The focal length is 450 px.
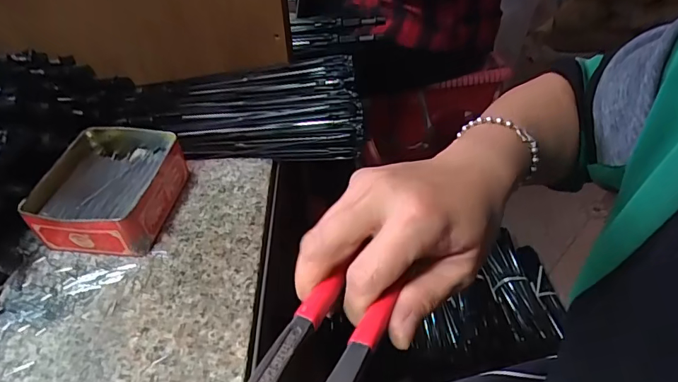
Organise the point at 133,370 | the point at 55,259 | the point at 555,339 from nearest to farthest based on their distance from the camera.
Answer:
1. the point at 133,370
2. the point at 55,259
3. the point at 555,339

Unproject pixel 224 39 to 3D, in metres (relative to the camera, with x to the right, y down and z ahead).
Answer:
(-0.142, -0.189, 0.564)

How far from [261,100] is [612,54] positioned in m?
0.357

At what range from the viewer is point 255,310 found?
1.161 ft

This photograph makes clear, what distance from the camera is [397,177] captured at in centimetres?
22.2

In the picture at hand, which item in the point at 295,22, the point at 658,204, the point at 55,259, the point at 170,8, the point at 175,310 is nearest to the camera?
the point at 658,204

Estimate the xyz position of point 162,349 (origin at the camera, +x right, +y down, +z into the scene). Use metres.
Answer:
(-0.131, 0.118, 0.332)

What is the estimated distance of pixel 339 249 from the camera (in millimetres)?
207

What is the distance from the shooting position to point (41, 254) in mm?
401

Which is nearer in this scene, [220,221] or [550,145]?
[550,145]

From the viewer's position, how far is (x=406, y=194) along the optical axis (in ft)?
0.688

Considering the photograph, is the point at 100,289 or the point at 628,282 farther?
the point at 100,289

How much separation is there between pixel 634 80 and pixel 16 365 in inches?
18.83

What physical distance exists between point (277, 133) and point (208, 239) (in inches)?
5.56

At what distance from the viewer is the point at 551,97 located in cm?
34.1

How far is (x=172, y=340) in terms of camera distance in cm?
33.7

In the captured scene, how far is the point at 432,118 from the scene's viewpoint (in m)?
1.196

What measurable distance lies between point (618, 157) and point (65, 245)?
1.475ft

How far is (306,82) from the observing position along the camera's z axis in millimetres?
541

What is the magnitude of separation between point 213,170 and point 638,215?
0.376 metres

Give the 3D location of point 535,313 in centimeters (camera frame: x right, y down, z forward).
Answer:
(46.8, 29.0, 103.9)

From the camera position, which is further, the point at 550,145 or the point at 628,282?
the point at 550,145

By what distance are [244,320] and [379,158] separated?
3.425 ft
